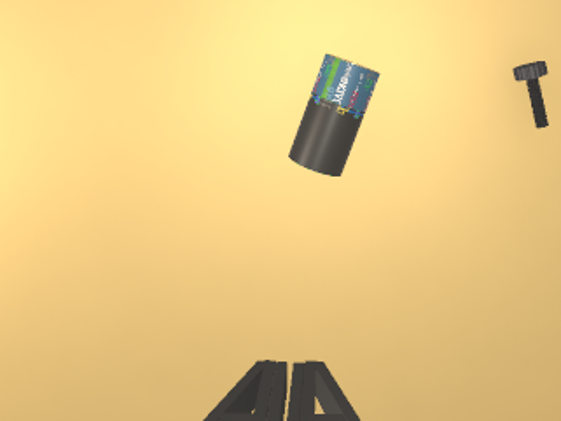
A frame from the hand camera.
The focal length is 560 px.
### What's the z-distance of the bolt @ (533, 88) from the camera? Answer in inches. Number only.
9

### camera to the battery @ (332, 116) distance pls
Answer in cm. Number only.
24

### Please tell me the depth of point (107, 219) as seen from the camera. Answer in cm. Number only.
29

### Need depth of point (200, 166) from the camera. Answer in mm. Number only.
274

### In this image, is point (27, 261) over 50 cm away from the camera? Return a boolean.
False

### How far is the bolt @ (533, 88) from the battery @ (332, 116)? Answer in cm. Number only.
9

